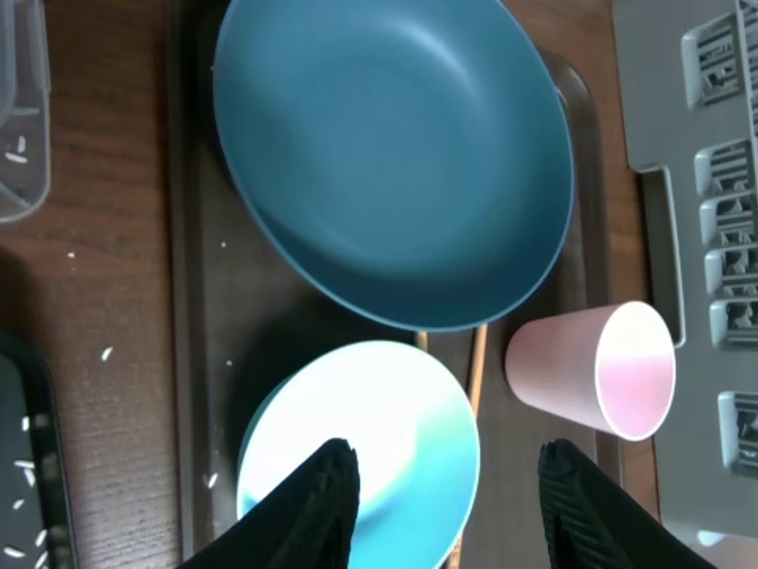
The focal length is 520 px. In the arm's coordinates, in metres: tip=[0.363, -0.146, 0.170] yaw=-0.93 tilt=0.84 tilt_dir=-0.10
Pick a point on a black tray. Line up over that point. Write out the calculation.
Black tray: pixel (258, 323)
Where the gripper would land: (211, 396)
Gap right in the picture ≈ 0.019 m
Gap up in the picture ≈ 0.034 m
Picture right, in the arm's axes = (cos(yaw), sin(yaw)) = (cos(-0.93), sin(-0.93)) = (0.598, -0.802)
Picture up, in the arm's axes = (-sin(yaw), cos(yaw)) = (0.802, 0.598)
Move = gap right × picture right + gap up × picture up = 0.019 × (0.598, -0.802) + 0.034 × (0.802, 0.598) = (0.039, 0.005) m
Goal = tip + move = (0.363, -0.146) + (0.039, 0.005) = (0.402, -0.141) m
Distance to move = √(0.039² + 0.005²) = 0.039 m
Lined up before moving (within 0.02 m)? 0.039 ≥ 0.02, so no
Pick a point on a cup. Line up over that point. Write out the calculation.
Cup: pixel (591, 369)
Where the gripper would land: (211, 396)
Gap right in the picture ≈ 0.163 m
Gap up in the picture ≈ 0.013 m
Picture right, in the arm's axes = (cos(yaw), sin(yaw)) = (cos(-0.93), sin(-0.93)) = (0.598, -0.802)
Picture up, in the arm's axes = (-sin(yaw), cos(yaw)) = (0.802, 0.598)
Move = gap right × picture right + gap up × picture up = 0.163 × (0.598, -0.802) + 0.013 × (0.802, 0.598) = (0.108, -0.123) m
Goal = tip + move = (0.363, -0.146) + (0.108, -0.123) = (0.471, -0.269) m
Distance to move = √(0.108² + (-0.123)²) = 0.164 m
Lined up before moving (within 0.02 m)? 0.164 ≥ 0.02, so no
